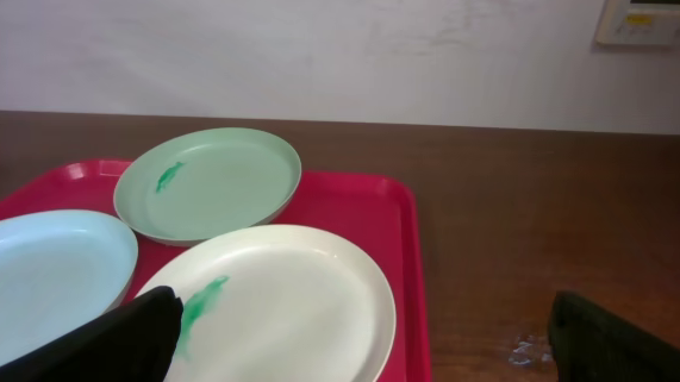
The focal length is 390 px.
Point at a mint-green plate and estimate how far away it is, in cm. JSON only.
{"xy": [211, 180], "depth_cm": 45.0}
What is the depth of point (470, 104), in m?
0.64
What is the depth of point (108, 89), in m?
0.62
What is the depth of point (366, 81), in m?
0.62
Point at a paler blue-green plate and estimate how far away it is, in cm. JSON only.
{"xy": [44, 269], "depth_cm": 32.7}
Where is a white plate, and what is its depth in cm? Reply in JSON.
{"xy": [295, 299], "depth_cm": 31.1}
